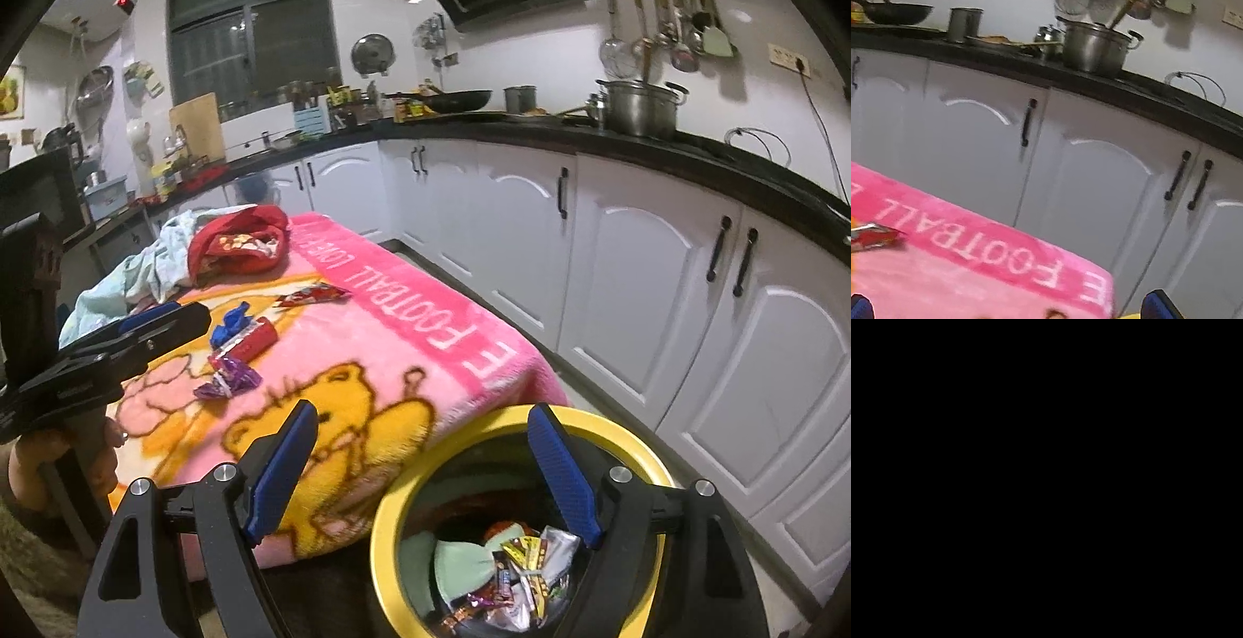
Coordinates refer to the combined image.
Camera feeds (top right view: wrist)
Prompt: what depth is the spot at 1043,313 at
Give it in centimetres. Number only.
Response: 28

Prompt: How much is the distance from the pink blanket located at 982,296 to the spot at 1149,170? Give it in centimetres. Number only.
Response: 58

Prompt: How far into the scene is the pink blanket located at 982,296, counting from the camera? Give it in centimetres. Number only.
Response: 28

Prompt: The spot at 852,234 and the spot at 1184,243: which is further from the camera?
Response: spot at 1184,243

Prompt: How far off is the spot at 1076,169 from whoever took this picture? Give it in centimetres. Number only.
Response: 83

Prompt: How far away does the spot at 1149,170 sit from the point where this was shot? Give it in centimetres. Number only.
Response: 76

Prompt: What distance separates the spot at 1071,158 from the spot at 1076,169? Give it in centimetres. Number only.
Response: 3

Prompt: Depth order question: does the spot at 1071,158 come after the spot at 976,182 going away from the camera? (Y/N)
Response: N.

